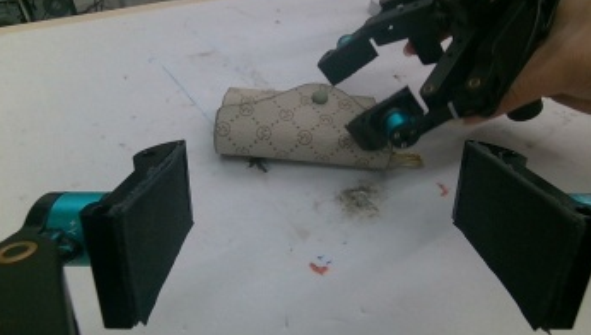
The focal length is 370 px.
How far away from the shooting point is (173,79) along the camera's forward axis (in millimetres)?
306

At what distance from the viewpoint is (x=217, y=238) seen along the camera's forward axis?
0.19 meters

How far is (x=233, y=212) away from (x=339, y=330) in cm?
8.3

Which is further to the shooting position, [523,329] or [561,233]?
[523,329]

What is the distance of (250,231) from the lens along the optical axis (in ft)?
0.65

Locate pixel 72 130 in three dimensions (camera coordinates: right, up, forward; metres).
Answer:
(-0.152, 0.025, 0.249)

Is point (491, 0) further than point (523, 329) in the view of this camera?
Yes

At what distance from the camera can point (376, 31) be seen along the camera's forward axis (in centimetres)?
25.3

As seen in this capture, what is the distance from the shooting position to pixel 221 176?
226mm

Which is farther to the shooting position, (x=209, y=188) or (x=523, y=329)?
(x=209, y=188)

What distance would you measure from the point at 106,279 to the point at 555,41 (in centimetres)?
24.1

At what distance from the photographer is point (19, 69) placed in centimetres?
30.2

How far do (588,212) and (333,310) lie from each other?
121 mm

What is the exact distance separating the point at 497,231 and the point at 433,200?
5.49 inches

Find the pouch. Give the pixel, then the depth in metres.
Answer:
[296,125], 0.224 metres

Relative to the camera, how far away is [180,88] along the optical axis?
0.972 ft

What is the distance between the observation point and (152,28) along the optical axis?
1.246 ft

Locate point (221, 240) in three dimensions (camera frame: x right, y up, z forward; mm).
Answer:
(-38, -37, 192)
